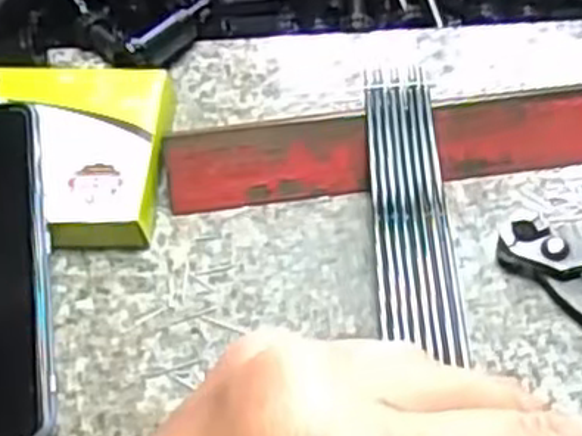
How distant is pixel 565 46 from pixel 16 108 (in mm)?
274

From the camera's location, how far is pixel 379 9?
1.755 feet

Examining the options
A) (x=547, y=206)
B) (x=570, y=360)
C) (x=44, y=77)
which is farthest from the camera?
(x=44, y=77)

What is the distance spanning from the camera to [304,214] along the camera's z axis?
17.67 inches

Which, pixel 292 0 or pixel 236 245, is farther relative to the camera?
pixel 292 0

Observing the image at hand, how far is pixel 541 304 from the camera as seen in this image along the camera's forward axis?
0.41 meters

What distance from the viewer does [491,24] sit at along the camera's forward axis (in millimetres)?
523

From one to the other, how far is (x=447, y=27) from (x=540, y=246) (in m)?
0.17

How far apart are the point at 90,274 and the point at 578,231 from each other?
0.721 feet

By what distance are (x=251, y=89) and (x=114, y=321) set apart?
145 mm

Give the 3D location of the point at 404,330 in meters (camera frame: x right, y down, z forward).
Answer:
(0.047, 0.047, 0.395)

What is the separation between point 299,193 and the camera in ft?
1.48

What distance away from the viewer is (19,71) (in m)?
0.49

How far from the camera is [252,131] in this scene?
0.45m

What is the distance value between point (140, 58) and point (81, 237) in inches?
3.82

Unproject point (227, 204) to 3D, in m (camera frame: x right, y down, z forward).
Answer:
(-0.029, -0.006, 0.450)

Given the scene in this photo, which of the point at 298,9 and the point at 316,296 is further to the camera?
the point at 298,9

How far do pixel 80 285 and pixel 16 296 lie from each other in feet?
0.12

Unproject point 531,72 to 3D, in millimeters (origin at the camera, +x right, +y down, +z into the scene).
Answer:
(124, -75, 488)

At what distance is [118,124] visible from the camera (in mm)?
464

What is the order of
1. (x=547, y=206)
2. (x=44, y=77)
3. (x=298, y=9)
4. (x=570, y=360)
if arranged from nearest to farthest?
1. (x=570, y=360)
2. (x=547, y=206)
3. (x=44, y=77)
4. (x=298, y=9)

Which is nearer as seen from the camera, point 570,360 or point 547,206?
point 570,360

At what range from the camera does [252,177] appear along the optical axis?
451 millimetres
